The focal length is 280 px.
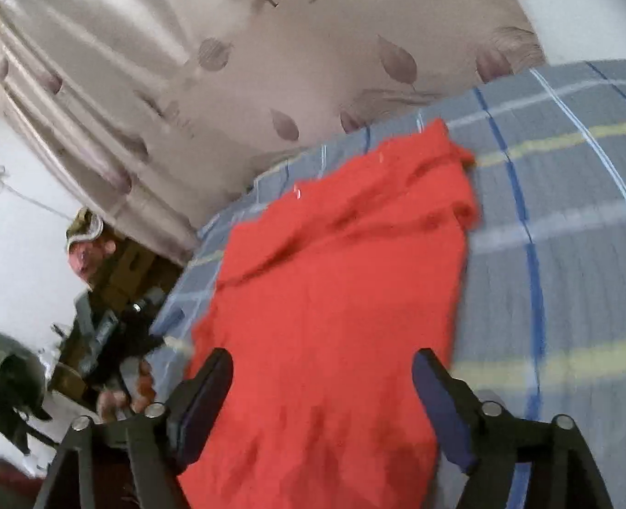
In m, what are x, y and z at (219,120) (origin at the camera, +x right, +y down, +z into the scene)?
(-0.211, -0.305, 0.570)

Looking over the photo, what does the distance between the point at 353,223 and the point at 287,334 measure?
135 mm

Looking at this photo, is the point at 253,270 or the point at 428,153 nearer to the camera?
the point at 428,153

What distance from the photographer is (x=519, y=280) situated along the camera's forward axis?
15.3 cm

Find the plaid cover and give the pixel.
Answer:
(600, 240)

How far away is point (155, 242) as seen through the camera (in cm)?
112.2

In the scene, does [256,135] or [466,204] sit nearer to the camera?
[466,204]

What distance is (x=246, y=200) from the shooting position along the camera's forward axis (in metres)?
0.704

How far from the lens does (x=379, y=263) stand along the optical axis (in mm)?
250

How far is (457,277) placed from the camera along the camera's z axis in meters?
0.181

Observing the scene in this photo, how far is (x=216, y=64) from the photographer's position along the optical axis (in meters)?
0.452

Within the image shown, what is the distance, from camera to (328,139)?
548mm

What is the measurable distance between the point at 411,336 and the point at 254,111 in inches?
21.28

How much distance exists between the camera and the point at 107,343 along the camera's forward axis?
261 mm

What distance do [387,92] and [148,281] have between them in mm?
1194

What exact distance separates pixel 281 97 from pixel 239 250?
0.310 meters

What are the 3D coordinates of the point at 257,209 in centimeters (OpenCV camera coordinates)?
(-11.7, -9.7, 59.4)

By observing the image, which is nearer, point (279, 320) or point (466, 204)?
point (466, 204)
